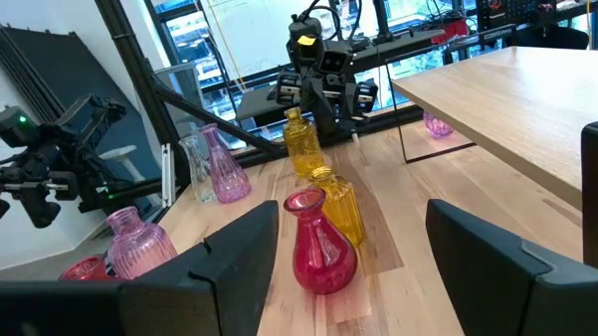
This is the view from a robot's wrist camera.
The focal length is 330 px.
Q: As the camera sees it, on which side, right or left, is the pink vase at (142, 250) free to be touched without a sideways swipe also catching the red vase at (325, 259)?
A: left
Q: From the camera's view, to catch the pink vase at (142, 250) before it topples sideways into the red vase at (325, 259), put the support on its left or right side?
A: right
